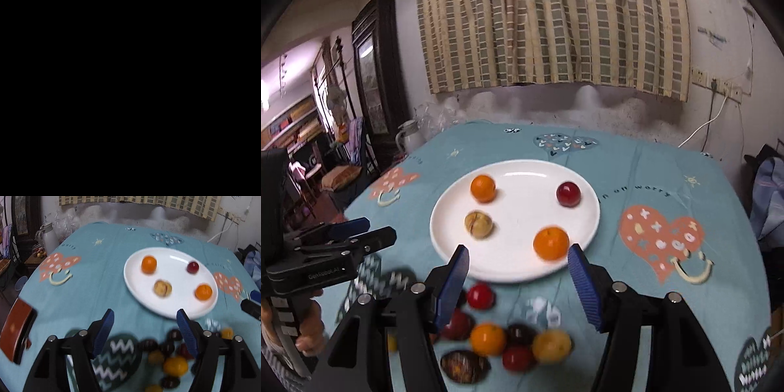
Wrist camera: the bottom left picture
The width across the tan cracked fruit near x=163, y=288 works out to 1.6 inches.
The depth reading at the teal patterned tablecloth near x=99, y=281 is 10.7 inches.
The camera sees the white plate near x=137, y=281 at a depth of 11.3 inches.
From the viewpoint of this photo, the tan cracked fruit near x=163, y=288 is 9.7 inches away.
